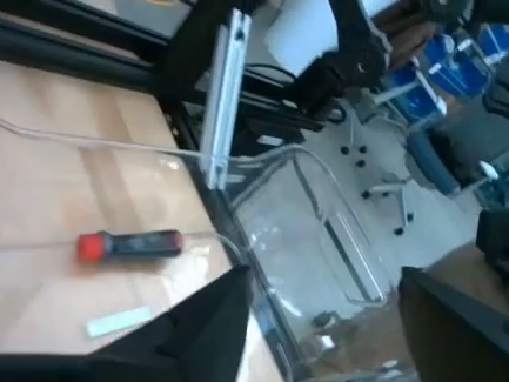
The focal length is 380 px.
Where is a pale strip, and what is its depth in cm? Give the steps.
Pixel: (121, 320)
Edge pixels: (84, 331), (151, 311)
Size in the image = √((151 - 84)² + (331 - 311)²) = 70 px
Physical size ≈ 4.1 cm
Distance from the camera = focal length · physical size / size in the image = 380 · 4.1 / 70 = 22.3 cm
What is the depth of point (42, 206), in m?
0.236
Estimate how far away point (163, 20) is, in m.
0.396
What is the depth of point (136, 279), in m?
0.255
